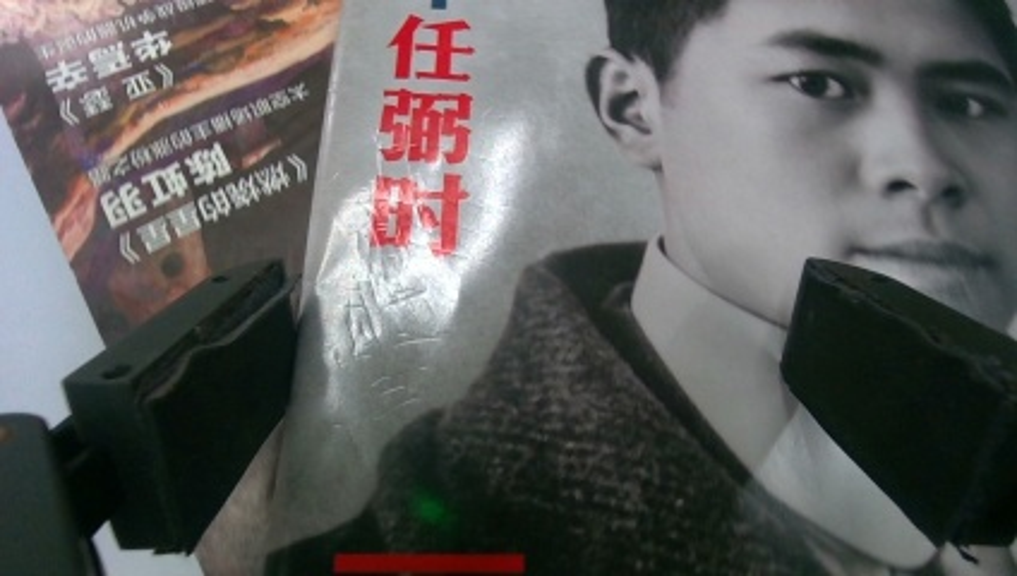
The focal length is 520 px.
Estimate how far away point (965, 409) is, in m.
0.061
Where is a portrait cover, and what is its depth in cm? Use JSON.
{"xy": [504, 241], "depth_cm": 9.4}
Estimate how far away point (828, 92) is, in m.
0.106
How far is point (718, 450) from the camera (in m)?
0.087
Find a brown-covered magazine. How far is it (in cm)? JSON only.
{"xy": [145, 145], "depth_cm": 10.6}
